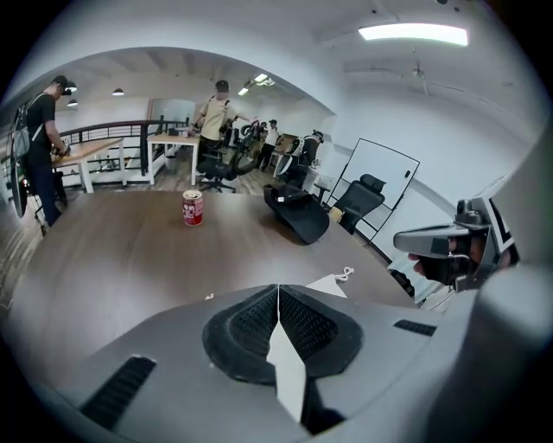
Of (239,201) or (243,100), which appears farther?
(243,100)

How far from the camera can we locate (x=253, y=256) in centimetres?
31.8

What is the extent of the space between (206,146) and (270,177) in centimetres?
210.2

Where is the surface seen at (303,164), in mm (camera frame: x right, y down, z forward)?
(489, -1023, 2255)

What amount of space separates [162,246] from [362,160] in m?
2.838

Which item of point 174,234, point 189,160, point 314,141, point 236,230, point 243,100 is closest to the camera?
point 174,234

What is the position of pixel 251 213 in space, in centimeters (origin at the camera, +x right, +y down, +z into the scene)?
(-9.4, -2.7, 47.7)

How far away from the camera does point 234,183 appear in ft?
8.264

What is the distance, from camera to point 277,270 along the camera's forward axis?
1.008ft

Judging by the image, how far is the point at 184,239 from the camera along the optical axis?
0.284m

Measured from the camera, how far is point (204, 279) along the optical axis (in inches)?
8.92

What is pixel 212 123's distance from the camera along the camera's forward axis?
162.7cm

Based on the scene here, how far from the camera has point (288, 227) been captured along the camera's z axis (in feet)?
1.560

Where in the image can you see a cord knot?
[347, 273]

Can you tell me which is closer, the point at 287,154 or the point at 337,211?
the point at 337,211

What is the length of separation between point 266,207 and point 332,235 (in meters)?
0.310

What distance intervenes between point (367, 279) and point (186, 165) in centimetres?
357.0

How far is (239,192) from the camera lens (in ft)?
7.479
